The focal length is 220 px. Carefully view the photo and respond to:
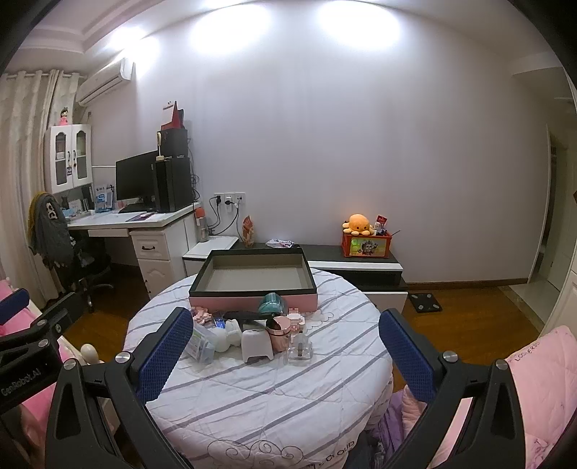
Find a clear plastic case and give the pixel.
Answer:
[200, 342]

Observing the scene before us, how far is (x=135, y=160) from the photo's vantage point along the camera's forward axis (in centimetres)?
142.3

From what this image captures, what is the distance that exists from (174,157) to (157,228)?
50.3 cm

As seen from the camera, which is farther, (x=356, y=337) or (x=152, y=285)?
(x=152, y=285)

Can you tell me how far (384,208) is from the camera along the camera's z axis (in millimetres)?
1544

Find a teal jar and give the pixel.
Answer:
(272, 305)

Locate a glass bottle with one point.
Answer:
(300, 349)

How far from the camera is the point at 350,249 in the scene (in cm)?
146.0

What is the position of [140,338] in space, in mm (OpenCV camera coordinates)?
(-302, 190, 367)

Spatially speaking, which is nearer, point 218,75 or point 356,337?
point 356,337

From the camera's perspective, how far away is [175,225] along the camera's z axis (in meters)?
1.329

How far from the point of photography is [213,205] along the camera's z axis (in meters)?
1.663

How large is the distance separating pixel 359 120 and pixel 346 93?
9.01 inches

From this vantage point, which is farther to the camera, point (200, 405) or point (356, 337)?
point (356, 337)

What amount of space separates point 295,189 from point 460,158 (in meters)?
1.435

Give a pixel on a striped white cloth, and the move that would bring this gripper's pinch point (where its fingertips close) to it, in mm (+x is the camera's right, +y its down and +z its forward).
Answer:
[273,393], offset (-17, 185, 156)

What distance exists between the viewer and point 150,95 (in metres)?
1.358

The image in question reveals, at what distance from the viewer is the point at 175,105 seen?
1.181 meters

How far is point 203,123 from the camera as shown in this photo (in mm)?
1440

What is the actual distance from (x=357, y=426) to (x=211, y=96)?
1.927 metres

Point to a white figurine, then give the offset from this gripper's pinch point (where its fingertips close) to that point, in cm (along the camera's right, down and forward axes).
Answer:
(230, 333), offset (-9.5, 11.5, 23.5)

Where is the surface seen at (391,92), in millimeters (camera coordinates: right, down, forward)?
(797, -1153, 1212)

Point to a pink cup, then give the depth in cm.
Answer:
(281, 333), 36.5 cm
